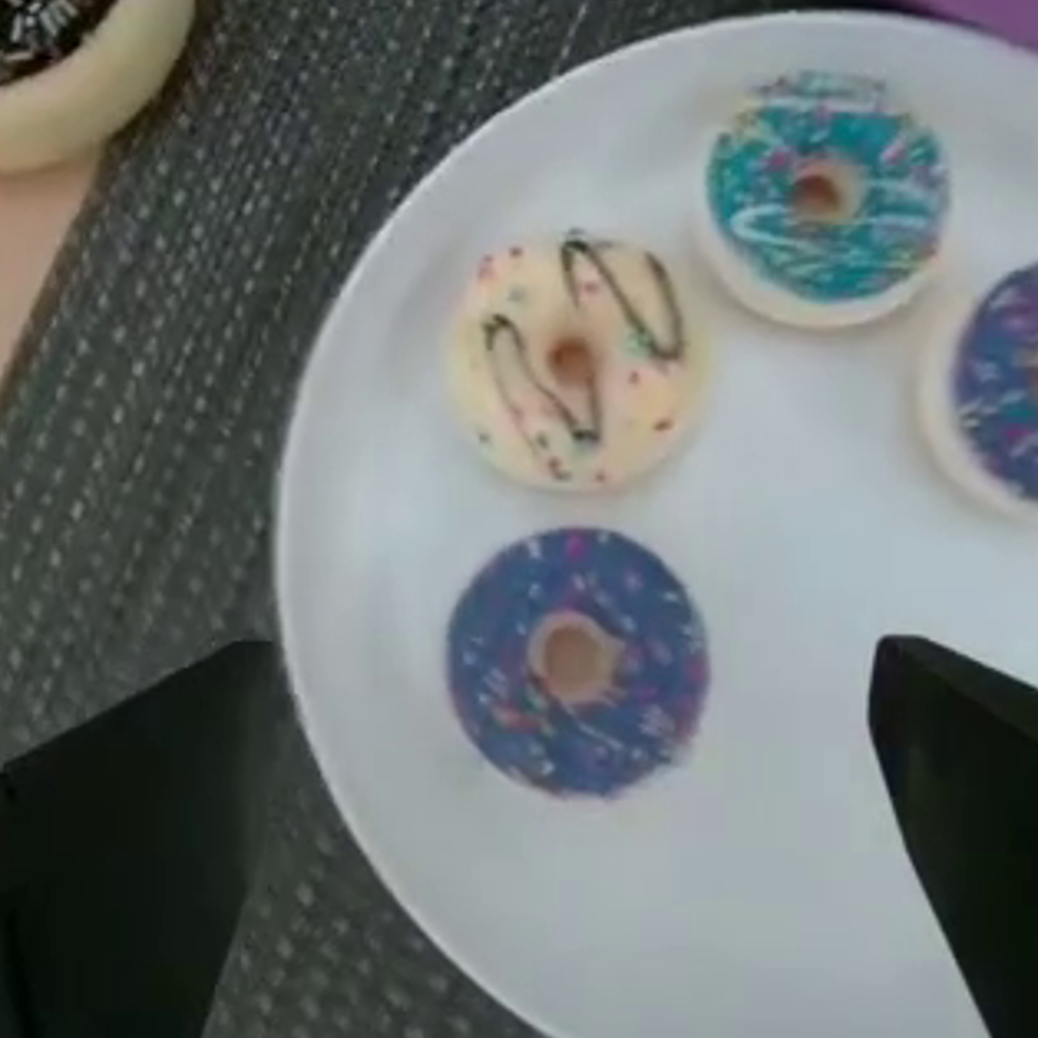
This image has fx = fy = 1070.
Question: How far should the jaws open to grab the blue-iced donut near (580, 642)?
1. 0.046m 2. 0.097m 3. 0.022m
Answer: 1

